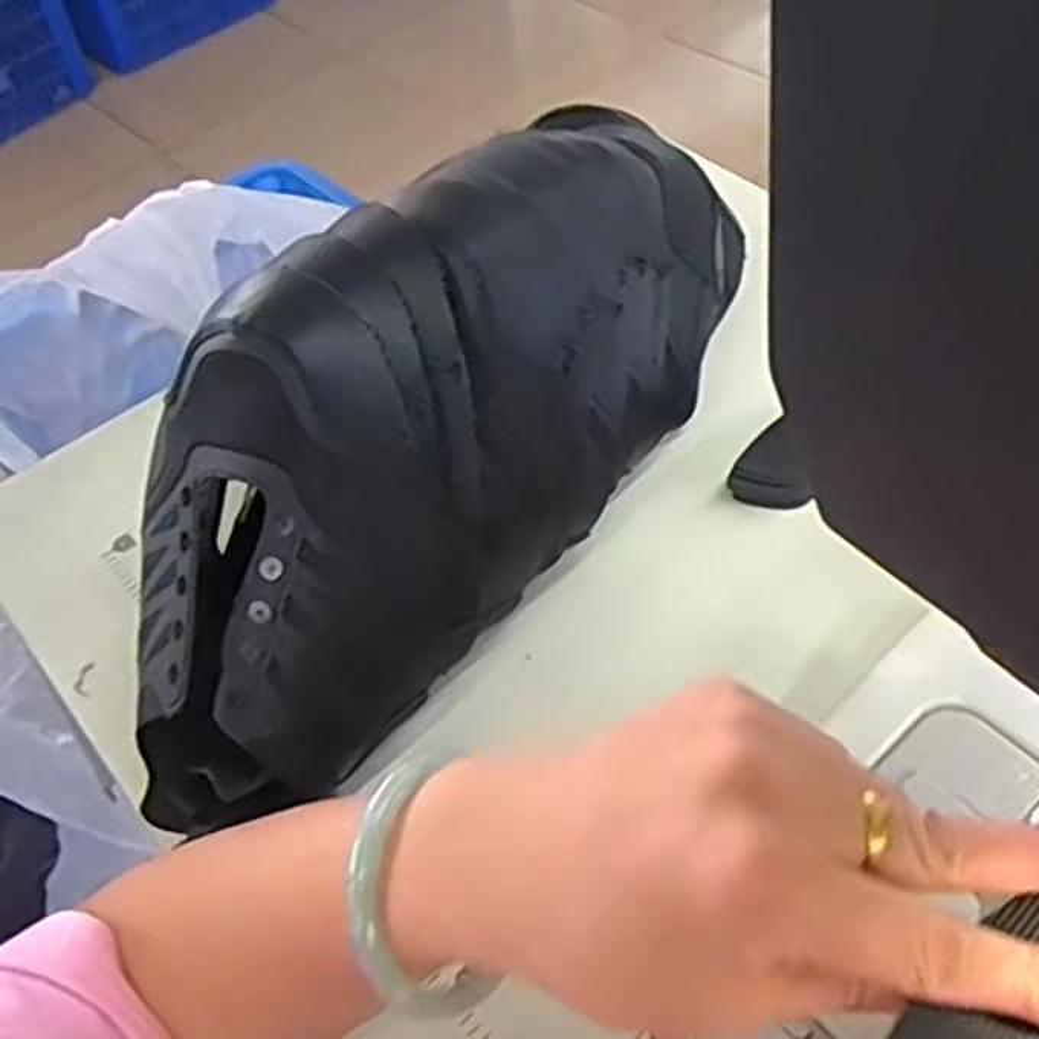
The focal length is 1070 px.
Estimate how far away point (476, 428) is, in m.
0.409
